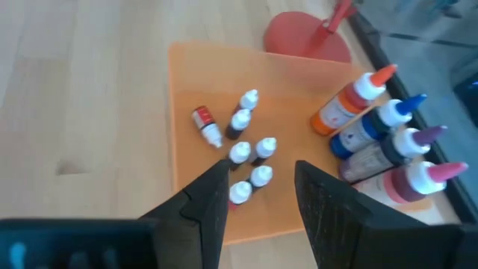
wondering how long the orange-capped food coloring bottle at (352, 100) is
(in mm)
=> approx. 118mm
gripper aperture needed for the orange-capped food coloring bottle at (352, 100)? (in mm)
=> approx. 35mm
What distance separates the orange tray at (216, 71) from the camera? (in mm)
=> approx. 275mm
